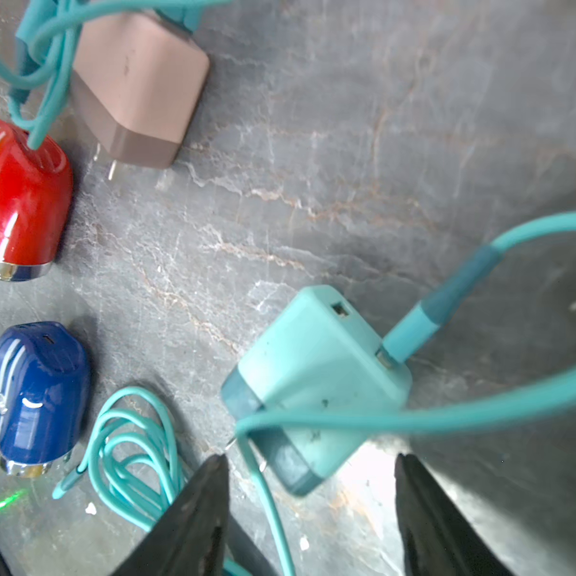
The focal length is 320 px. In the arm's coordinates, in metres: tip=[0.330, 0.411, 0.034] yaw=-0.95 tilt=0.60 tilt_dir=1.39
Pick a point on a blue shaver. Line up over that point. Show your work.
Blue shaver: at (38, 378)
Spot straight below the gripper: (312, 470)
Gap right in the picture: about -0.147 m
Gap up in the picture: about 0.004 m
Picture right, in the arm's axes = (cos(yaw), sin(yaw)) = (cos(-0.95), sin(-0.95)) = (0.582, -0.813)
Picture up, in the arm's axes = (-sin(yaw), cos(yaw)) = (0.813, 0.582)
Move = gap right * picture right + gap up * picture up = -0.147 * (0.582, -0.813) + 0.004 * (0.813, 0.582) = (-0.082, 0.122) m
New position = tip + move = (0.330, 0.411) + (-0.082, 0.122) = (0.248, 0.533) m
Distance to move = sqrt((-0.082)^2 + 0.122^2) = 0.147 m
Lined up already (within 0.02 m)? 0.147 >= 0.02, so no
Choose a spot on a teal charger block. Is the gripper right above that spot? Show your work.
Teal charger block: at (309, 366)
Spot straight below the gripper: (312, 470)
Gap right in the picture: about 0.002 m
Gap up in the picture: about 0.030 m
Picture right, in the arm's axes = (cos(yaw), sin(yaw)) = (cos(-0.95), sin(-0.95)) = (0.582, -0.813)
Picture up, in the arm's axes = (-sin(yaw), cos(yaw)) = (0.813, 0.582)
Move = gap right * picture right + gap up * picture up = 0.002 * (0.582, -0.813) + 0.030 * (0.813, 0.582) = (0.026, 0.016) m
New position = tip + move = (0.330, 0.411) + (0.026, 0.016) = (0.356, 0.427) m
Distance to move = sqrt(0.026^2 + 0.016^2) = 0.031 m
Lined up (within 0.02 m)? 0.031 >= 0.02, so no
